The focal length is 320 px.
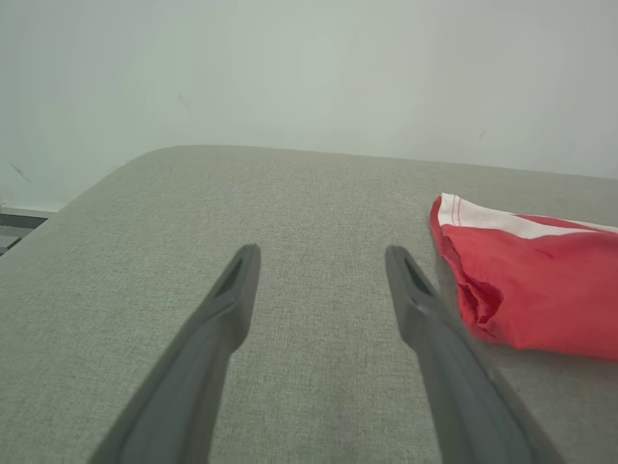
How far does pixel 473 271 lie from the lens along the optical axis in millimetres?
208

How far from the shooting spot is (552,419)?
162mm

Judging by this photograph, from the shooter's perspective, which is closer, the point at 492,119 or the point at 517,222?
the point at 517,222

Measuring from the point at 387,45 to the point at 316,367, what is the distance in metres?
0.550

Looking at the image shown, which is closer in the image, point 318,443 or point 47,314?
point 318,443

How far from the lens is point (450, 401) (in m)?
0.065

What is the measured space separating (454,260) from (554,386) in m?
0.096

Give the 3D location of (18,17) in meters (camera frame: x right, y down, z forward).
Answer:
(-0.557, -0.413, 0.577)

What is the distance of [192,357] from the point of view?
6.8cm

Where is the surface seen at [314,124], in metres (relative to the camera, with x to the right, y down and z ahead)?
(0.010, -0.212, 0.623)

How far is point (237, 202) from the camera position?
1.060ft

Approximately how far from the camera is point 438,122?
1.956 feet

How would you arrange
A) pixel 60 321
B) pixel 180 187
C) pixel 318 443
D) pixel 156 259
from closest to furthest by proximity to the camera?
1. pixel 318 443
2. pixel 60 321
3. pixel 156 259
4. pixel 180 187

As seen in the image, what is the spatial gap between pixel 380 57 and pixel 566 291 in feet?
1.628

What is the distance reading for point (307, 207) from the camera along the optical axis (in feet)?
1.033

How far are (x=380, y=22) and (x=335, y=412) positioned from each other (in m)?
0.581

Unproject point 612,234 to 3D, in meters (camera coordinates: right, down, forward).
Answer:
(0.241, 0.002, 0.238)

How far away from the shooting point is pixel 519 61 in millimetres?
530

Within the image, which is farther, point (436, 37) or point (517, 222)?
point (436, 37)

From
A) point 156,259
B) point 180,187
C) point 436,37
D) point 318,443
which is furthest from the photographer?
point 436,37

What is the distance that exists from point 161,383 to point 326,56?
60.5 centimetres

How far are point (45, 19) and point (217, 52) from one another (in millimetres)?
342

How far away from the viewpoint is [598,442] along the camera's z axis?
153 millimetres
